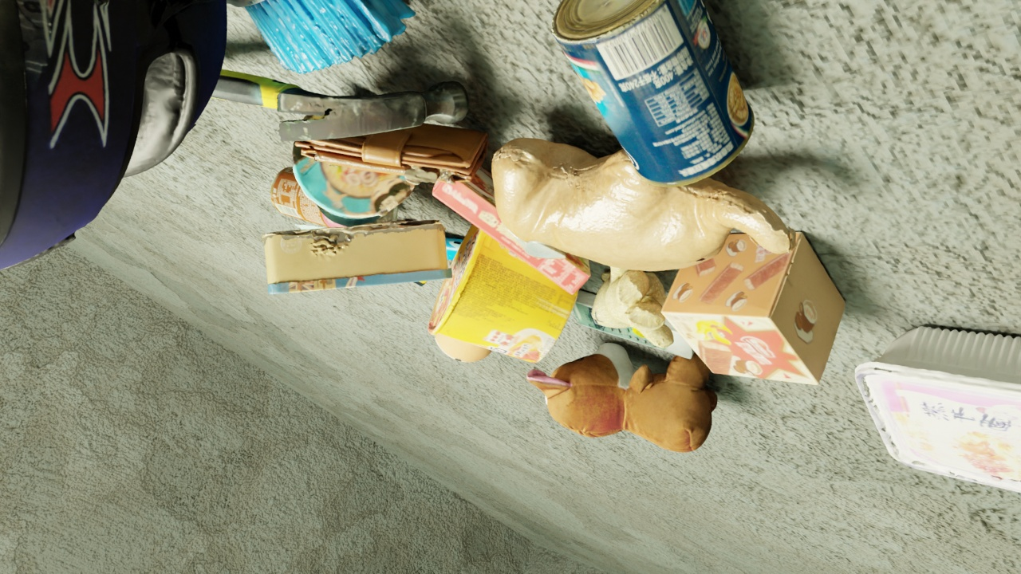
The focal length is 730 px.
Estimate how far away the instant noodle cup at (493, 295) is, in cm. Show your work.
Edge pixels: (443, 281), (554, 344)
Real size: about 12.5 cm
Apparent size = sqrt((554 - 443)^2 + (344 - 281)^2) = 128 px
Distance from the camera = focal length * real size / apparent size = 730 * 12.5 / 128 = 71.3 cm
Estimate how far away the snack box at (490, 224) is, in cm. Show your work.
Edge pixels: (438, 178), (583, 285)
Real size: about 15.8 cm
Apparent size = sqrt((583 - 438)^2 + (285 - 178)^2) = 180 px
Distance from the camera = focal length * real size / apparent size = 730 * 15.8 / 180 = 64.1 cm
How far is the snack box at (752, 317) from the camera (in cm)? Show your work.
Edge pixels: (662, 308), (844, 308)
Real size: about 14.2 cm
Apparent size = 844 - 662 = 182 px
Distance from the camera = focal length * real size / apparent size = 730 * 14.2 / 182 = 57.0 cm
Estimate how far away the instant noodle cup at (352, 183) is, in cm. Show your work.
Edge pixels: (292, 158), (413, 191)
Real size: about 11.6 cm
Apparent size = sqrt((413 - 292)^2 + (191 - 158)^2) = 125 px
Distance from the camera = focal length * real size / apparent size = 730 * 11.6 / 125 = 67.7 cm
